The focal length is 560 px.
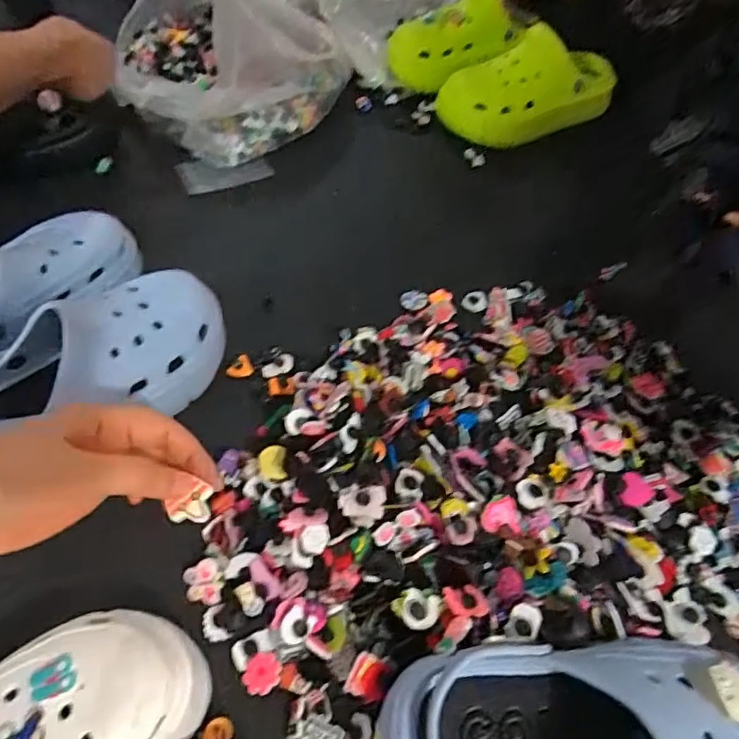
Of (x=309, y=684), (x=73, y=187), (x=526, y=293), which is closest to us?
(x=309, y=684)

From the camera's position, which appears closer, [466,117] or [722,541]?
[722,541]

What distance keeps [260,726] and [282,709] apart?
1.8cm

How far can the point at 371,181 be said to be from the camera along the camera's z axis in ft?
2.44

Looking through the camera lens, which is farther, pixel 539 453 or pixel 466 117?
pixel 466 117

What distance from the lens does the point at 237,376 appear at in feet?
1.83

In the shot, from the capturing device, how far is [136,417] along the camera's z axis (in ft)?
0.99

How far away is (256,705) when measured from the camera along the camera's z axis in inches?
15.67

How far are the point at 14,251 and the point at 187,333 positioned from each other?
169 mm

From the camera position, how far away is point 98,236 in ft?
1.80

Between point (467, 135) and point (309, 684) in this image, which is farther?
point (467, 135)

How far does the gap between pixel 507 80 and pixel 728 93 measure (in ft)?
0.83

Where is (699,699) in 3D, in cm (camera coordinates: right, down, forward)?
(19.3, 19.3, 32.8)

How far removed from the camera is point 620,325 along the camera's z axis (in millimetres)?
574

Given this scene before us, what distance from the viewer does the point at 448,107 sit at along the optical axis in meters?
0.76

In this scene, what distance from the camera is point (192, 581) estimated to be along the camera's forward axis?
0.44 meters

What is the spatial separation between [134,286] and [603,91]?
2.158 feet

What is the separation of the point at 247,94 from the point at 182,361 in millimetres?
405

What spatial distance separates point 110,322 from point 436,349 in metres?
0.29

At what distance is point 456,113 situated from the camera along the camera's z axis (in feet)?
2.47

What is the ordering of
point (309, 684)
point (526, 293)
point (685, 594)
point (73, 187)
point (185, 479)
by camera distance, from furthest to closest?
point (73, 187) > point (526, 293) > point (685, 594) > point (309, 684) > point (185, 479)

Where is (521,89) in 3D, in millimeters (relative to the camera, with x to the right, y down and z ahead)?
(199, -366, 734)

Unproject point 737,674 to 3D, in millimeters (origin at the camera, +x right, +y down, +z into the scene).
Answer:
(226, 188, 345)
